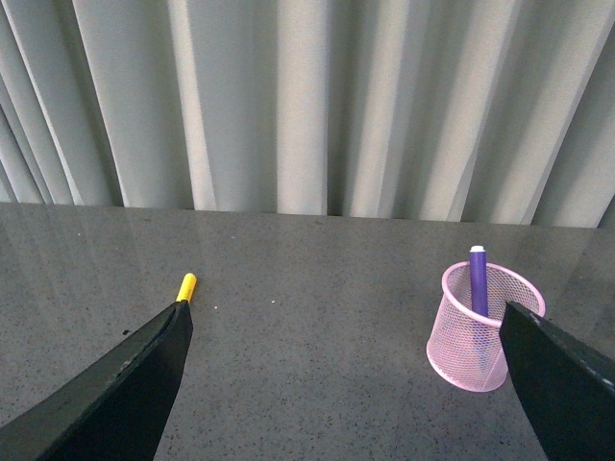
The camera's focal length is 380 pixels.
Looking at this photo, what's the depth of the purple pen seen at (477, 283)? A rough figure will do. 37 cm
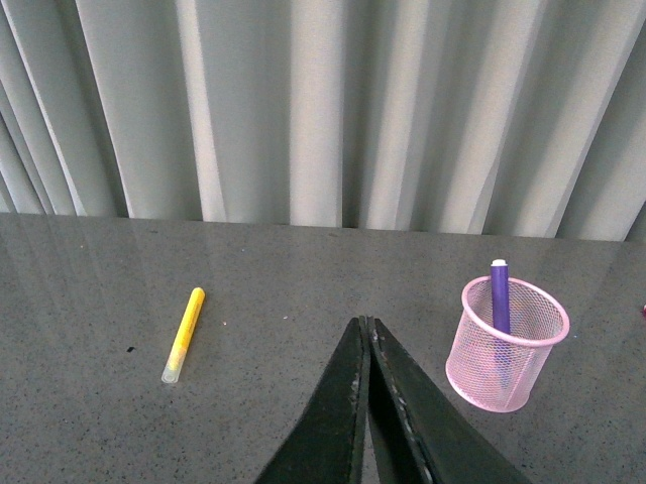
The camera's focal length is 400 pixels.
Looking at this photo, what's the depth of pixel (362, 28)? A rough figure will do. 54 cm
